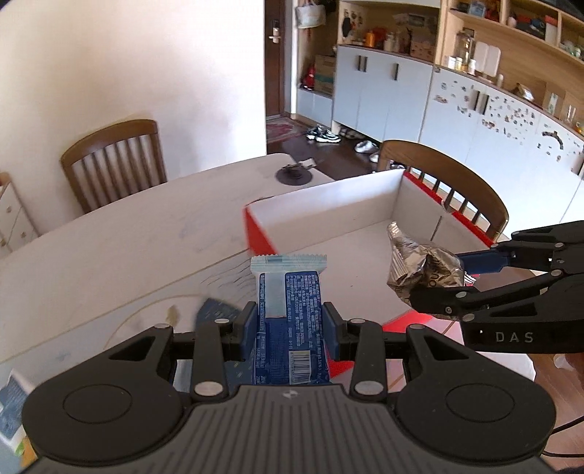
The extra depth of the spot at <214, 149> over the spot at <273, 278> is 1125mm.
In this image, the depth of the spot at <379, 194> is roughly 440mm.
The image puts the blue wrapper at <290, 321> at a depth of 139mm.
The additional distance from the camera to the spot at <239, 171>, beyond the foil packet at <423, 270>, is 464mm.
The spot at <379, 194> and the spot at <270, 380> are 388mm apart.
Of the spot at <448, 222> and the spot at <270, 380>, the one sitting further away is the spot at <448, 222>.
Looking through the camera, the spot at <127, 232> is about 462mm away.
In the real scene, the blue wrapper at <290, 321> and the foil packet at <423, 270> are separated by 90mm, point to point.
